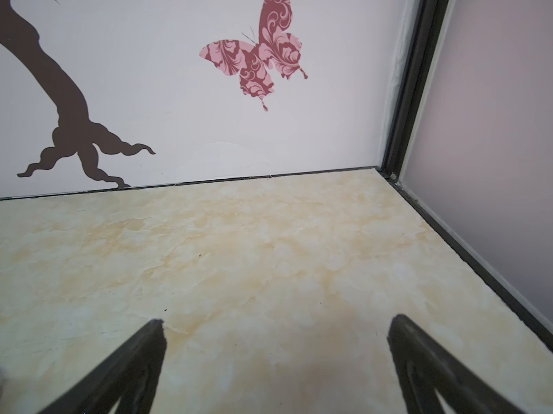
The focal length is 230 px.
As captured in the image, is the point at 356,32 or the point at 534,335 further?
the point at 356,32

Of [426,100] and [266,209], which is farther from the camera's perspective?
[426,100]

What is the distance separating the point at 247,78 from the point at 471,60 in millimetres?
338

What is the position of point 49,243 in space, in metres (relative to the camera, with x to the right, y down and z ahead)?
(-0.319, 0.047, 0.329)

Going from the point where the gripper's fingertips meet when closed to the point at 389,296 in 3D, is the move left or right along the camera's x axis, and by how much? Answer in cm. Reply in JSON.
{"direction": "right", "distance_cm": 12.0}

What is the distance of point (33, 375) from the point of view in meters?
0.20

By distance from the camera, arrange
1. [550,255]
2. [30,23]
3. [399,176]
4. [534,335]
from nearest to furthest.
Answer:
[534,335], [550,255], [30,23], [399,176]

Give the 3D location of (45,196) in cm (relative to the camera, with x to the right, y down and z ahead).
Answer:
(-45.3, -2.0, 45.5)

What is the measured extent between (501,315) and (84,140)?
2.116ft

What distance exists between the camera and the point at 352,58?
16.22 inches

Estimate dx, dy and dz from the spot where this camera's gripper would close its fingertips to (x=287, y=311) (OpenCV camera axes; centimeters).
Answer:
(1.2, 5.2, 14.3)

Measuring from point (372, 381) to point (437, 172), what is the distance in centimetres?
34.0

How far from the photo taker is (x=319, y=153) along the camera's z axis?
0.49m

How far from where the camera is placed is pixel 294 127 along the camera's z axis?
18.10 inches

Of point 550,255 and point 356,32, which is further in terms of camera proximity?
point 356,32

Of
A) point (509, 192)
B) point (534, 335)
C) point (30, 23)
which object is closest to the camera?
point (534, 335)

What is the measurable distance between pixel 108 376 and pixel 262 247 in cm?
24.3

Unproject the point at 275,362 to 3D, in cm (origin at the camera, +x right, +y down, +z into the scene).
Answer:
(0.0, 12.4, 20.5)

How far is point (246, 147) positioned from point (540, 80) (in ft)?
1.34

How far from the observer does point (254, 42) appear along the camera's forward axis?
1.260 ft

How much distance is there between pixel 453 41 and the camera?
0.34 meters

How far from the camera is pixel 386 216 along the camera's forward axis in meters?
0.35

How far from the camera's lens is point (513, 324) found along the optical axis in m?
0.22

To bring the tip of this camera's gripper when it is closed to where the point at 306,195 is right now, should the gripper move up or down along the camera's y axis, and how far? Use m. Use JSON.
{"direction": "up", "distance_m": 0.066}

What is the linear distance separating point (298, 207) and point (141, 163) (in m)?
0.33

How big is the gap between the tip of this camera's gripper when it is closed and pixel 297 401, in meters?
0.13

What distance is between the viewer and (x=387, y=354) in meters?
0.21
